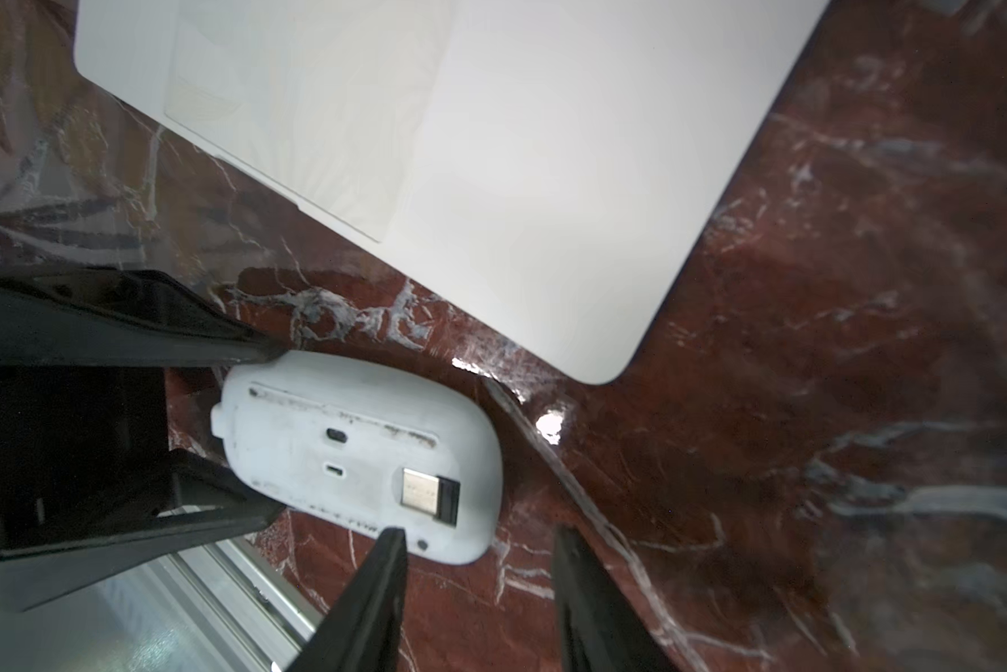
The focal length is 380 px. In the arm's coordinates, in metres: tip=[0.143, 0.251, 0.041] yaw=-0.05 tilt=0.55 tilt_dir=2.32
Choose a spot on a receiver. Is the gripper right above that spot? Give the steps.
Receiver: pixel (429, 496)
Going straight down, the gripper lands at: (523, 484)
Error right in the picture ~ -0.022 m
Error up in the picture ~ 0.002 m
Picture right, in the arm's axes = (cos(yaw), sin(yaw)) = (cos(-0.05), sin(-0.05)) = (0.999, -0.050)
Picture up, in the arm's axes = (-sin(yaw), cos(yaw)) = (0.050, 0.999)
Move = error right * picture right + error up * picture up = -0.022 * (0.999, -0.050) + 0.002 * (0.050, 0.999) = (-0.022, 0.003) m
Target = tip + move = (0.143, 0.251) + (-0.022, 0.003) = (0.121, 0.254) m
Distance to move = sqrt((-0.022)**2 + 0.003**2) = 0.022 m
Lined up (within 0.02 m)? 0.022 >= 0.02, so no
